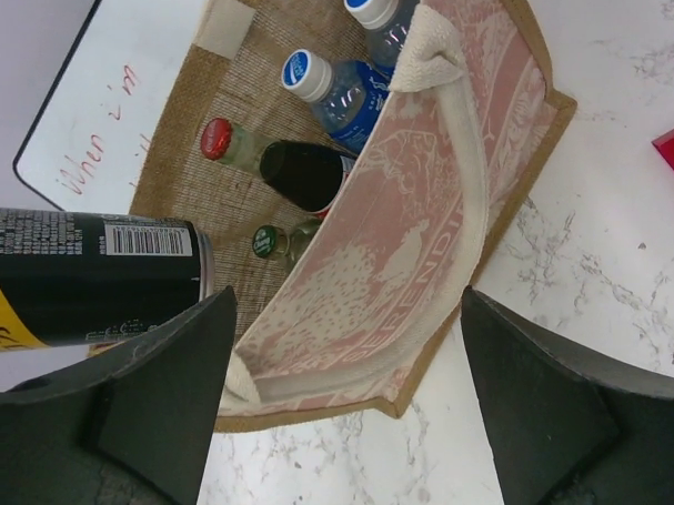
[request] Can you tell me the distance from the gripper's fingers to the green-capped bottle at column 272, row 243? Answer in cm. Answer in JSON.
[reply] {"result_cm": 20.1}
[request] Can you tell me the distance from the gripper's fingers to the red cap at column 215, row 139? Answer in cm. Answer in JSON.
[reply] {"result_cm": 17.2}
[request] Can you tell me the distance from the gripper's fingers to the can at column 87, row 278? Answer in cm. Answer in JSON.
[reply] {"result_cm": 9.8}
